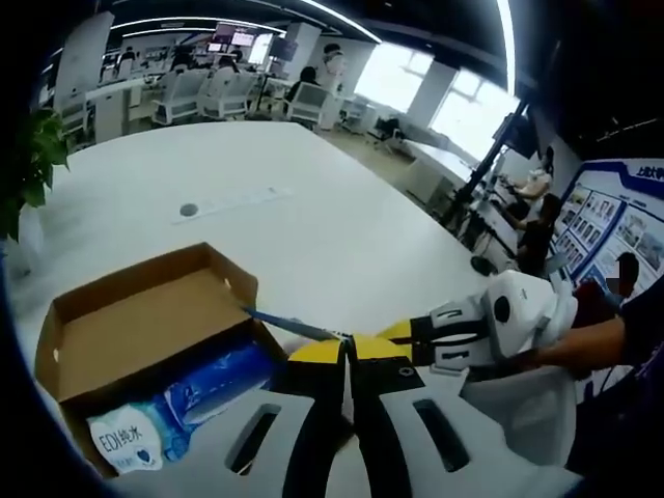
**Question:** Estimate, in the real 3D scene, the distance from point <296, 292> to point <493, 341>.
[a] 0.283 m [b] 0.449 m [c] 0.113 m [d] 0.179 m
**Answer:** a

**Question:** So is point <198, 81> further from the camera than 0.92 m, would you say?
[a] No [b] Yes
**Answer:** b

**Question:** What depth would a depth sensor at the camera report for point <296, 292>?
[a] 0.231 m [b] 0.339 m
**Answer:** b

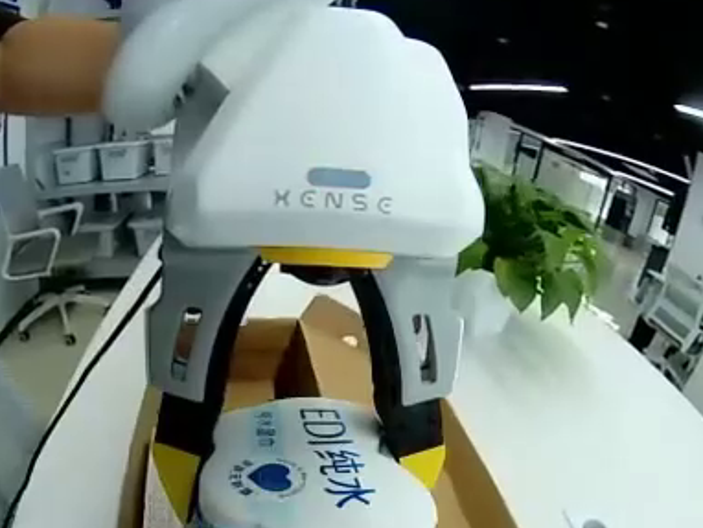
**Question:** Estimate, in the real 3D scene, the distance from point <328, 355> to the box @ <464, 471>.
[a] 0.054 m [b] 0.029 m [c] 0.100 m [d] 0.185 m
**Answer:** d

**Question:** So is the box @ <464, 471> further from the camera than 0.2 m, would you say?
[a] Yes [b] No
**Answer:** a

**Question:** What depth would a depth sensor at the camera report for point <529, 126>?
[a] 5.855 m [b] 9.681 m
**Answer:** a

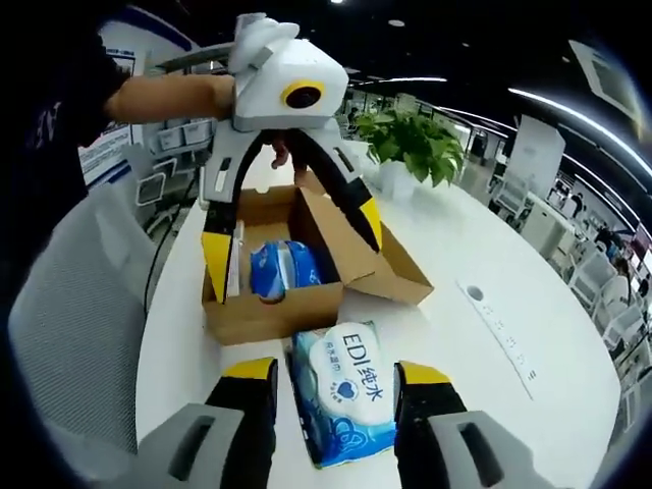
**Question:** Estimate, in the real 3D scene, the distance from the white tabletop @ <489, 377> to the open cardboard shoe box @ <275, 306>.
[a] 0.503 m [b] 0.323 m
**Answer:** b

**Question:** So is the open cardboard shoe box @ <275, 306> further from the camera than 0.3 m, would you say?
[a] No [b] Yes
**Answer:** a

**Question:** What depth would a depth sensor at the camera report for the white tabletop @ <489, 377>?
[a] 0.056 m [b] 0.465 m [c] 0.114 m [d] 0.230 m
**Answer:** d

